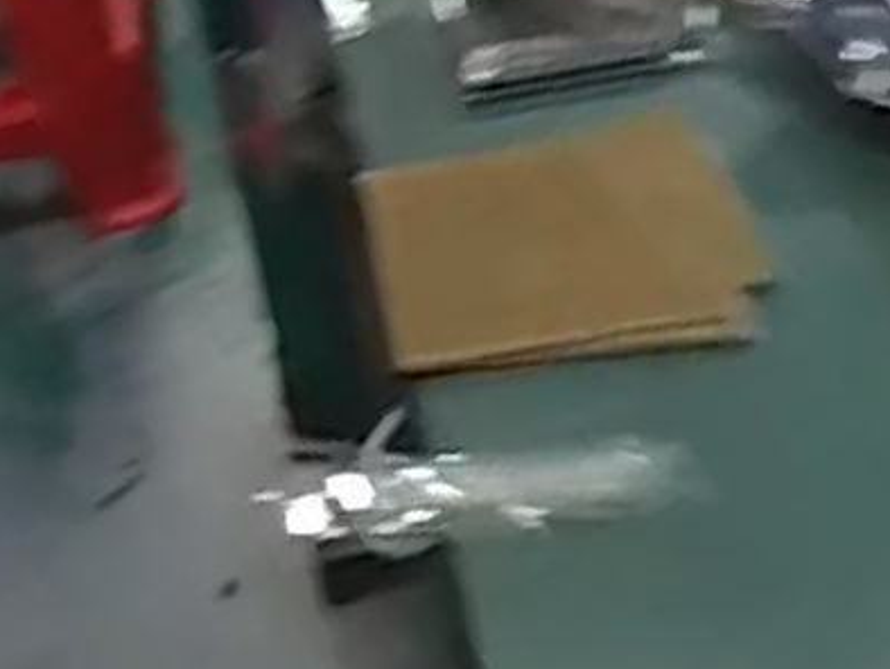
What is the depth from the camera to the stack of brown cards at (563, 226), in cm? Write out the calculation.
Edges: (374, 287), (751, 216)
True size across the view ≈ 12.0 cm
Size in the image = √((751 − 374)² + (287 − 216)²) = 384 px
Focal length ≈ 1580 px
Depth = focal length × true size ÷ size in the image = 1580 × 12.0 ÷ 384 = 49.4 cm
